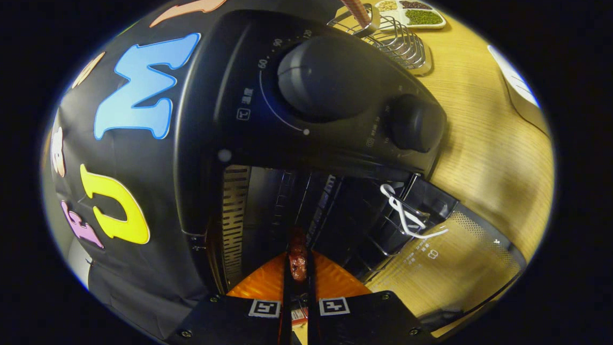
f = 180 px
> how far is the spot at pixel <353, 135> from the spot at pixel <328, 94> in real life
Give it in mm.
27 millimeters
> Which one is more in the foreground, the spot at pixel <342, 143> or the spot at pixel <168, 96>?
the spot at pixel <342, 143>
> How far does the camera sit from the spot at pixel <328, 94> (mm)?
52 millimeters
